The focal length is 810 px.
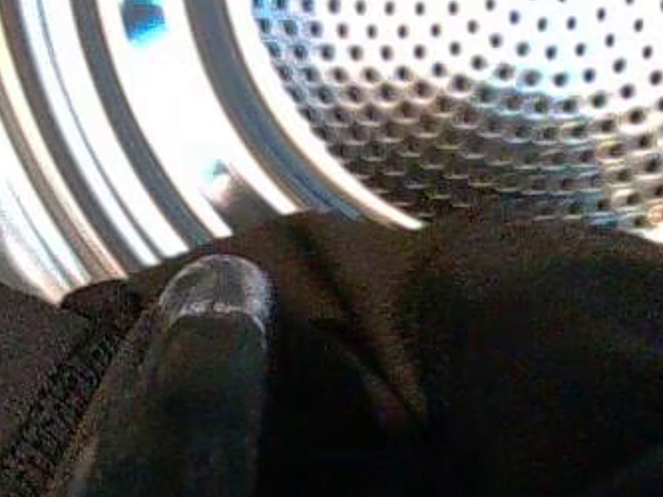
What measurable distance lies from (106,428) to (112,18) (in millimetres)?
379

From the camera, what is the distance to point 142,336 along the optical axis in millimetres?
86

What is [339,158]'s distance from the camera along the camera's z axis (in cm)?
45.1

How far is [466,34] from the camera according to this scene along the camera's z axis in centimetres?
42.0

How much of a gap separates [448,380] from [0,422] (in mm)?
64

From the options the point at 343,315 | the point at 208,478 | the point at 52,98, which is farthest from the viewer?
the point at 52,98

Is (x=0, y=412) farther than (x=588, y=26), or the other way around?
(x=588, y=26)

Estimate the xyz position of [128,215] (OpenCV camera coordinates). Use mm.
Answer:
(-106, -17, 412)

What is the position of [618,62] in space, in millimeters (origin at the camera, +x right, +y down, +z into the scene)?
(137, -89, 412)

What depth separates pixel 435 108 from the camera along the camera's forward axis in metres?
0.430

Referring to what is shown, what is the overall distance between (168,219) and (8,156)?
0.086m

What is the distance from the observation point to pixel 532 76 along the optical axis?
416mm

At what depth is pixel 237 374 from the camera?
7.4 centimetres

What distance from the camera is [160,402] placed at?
68 millimetres

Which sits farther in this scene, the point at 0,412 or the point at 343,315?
the point at 343,315

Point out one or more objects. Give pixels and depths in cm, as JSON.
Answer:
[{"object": "perforated drum wall", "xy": [546, 20], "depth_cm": 41.2}]

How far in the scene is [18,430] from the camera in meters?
0.074

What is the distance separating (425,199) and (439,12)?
108mm
